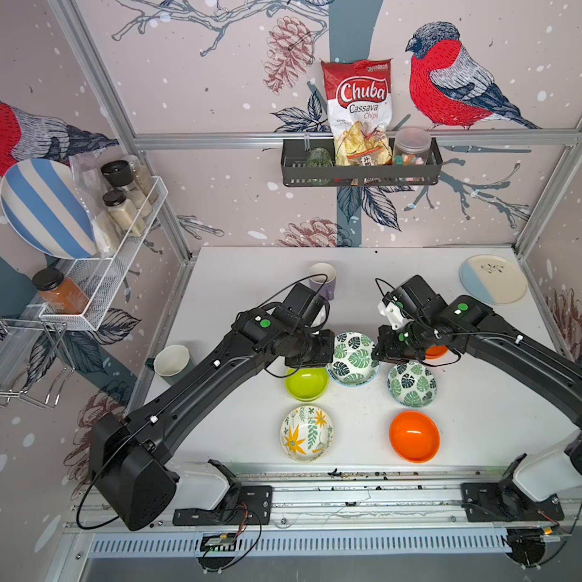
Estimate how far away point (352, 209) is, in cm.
118.4
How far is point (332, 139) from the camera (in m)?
0.866
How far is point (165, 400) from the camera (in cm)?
44.0
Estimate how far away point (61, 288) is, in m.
0.618
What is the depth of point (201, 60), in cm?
82.0
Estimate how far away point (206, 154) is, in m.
1.012
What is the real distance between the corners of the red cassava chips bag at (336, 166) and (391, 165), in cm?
14.2
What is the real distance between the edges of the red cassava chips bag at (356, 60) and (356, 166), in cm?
23.1
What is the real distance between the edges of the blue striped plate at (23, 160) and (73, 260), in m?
0.202
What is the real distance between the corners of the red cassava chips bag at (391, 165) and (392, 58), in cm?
24.3
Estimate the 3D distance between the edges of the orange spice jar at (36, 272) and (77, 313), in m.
0.096
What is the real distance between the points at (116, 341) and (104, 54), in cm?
67.7
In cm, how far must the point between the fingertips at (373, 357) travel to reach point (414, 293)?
22.8
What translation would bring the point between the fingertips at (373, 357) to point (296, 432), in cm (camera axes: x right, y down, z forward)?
-17.6, 19.1, 6.3
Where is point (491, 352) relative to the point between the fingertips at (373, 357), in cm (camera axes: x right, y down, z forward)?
14.6, -6.3, -25.4
